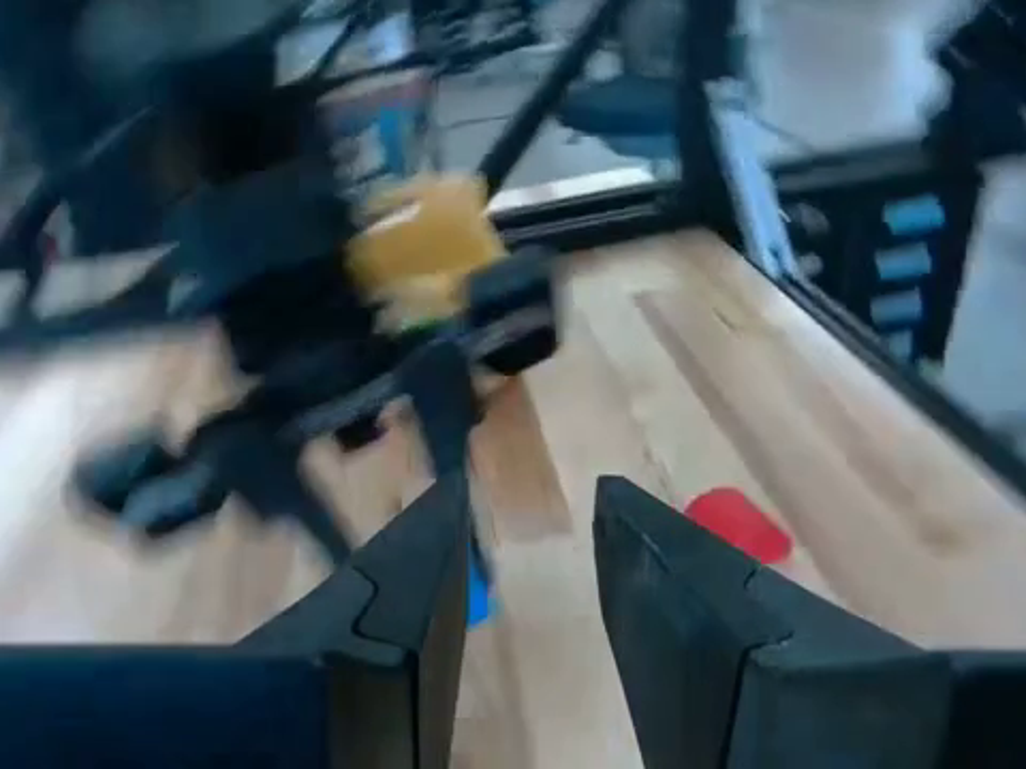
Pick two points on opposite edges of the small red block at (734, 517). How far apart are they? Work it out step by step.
Actual size ≈ 4.0 cm
Edges: (701, 496), (790, 552)
Size in pixels = √((790 - 701)² + (552 - 496)²) = 105 px
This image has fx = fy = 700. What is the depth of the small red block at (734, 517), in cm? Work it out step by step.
Distance = focal length · actual size / size in pixels = 700 · 4.0 / 105 = 26.7 cm
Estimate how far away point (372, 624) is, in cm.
6.2
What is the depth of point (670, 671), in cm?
7.6
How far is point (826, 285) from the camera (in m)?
0.61
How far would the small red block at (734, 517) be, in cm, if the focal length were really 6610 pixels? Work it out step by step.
Distance = focal length · actual size / size in pixels = 6610 · 4.0 / 105 = 251.8 cm
